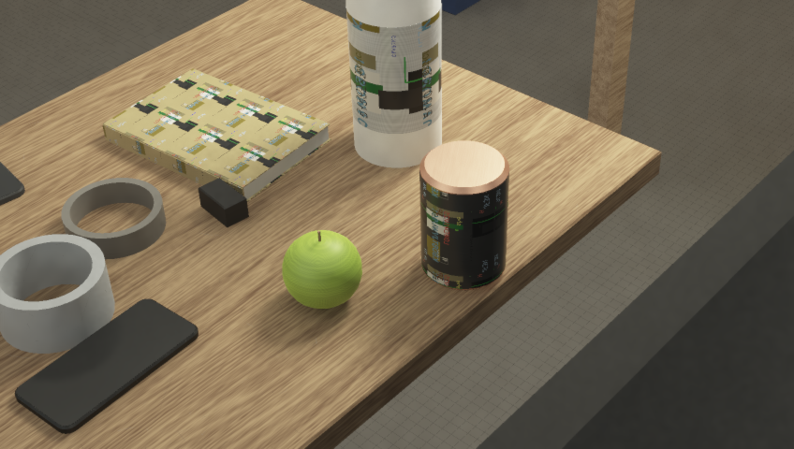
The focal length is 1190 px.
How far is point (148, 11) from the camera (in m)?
3.329
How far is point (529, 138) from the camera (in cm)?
120.0
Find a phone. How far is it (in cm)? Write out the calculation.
Pixel: (106, 365)
Edge pixels: (37, 415), (178, 315)
Apparent span = √((178 - 37)² + (415 - 315)²) = 173 px
Real span ≈ 14.2 cm
Distance = focal length × real span / apparent span = 1190 × 14.2 / 173 = 97.7 cm
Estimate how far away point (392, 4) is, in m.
1.056
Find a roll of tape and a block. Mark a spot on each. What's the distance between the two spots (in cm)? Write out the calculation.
Roll of tape: pixel (115, 195), depth ≈ 112.8 cm
Block: pixel (223, 202), depth ≈ 109.1 cm
Offset in the image plane ≈ 10.7 cm
Depth offset = 112.8 - 109.1 = 3.7 cm
Distance = √(offset in the image plane² + depth offset²) = √(10.7² + 3.7²) = 11.3 cm
